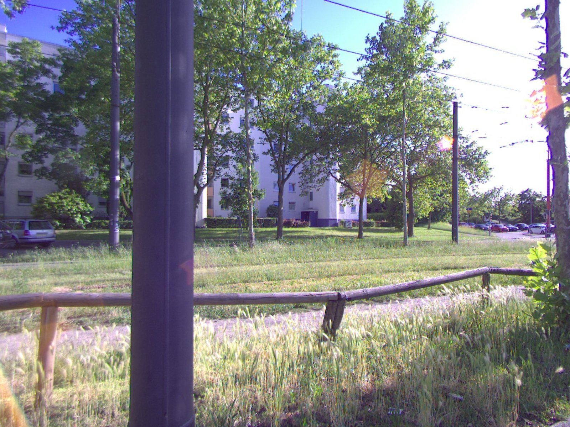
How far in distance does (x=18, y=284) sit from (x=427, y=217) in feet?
179

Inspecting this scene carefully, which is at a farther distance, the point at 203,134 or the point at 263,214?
the point at 263,214

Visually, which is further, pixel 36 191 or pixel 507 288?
pixel 36 191

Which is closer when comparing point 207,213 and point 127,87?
point 127,87

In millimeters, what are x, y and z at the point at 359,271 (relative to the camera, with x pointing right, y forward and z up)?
(1928, 8902, -1439)

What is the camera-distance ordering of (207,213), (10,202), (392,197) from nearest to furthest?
(10,202) → (207,213) → (392,197)

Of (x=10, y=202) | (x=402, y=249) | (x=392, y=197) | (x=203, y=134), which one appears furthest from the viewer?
(x=392, y=197)

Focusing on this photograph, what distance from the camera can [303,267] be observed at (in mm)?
9304

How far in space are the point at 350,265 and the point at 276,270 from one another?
234 cm

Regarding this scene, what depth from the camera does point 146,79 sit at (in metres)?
1.85

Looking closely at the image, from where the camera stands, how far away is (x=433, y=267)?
10.1 meters

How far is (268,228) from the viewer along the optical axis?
36385mm

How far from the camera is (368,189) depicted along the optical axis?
4336 centimetres

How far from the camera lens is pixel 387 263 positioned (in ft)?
32.9

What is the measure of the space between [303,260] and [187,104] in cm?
980

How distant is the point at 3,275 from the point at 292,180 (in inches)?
1821

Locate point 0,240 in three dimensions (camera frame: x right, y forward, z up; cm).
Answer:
(-1100, 1412, -102)

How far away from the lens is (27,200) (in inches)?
1577

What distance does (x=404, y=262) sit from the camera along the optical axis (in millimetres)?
10492

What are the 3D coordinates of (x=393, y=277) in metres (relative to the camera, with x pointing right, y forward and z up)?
(2.39, 7.62, -1.36)

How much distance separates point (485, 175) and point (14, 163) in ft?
150

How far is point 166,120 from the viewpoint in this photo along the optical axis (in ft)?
6.23

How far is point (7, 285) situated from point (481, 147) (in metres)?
34.1
